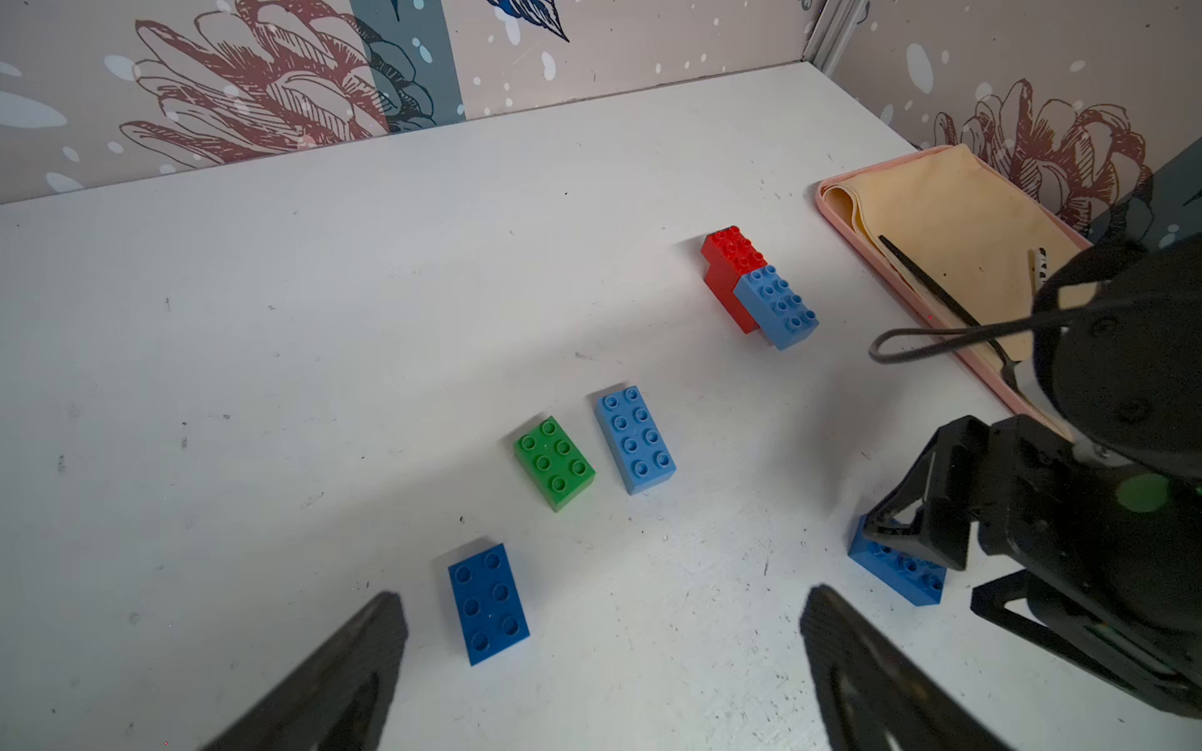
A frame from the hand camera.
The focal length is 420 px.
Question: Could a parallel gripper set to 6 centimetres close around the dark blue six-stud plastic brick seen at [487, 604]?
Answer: yes

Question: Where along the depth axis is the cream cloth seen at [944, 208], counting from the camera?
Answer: 48.0 centimetres

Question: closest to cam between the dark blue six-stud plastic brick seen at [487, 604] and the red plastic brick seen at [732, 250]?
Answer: the dark blue six-stud plastic brick

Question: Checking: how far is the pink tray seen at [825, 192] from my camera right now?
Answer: 45.4 centimetres

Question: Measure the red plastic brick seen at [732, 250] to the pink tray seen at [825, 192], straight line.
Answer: 18.5 centimetres

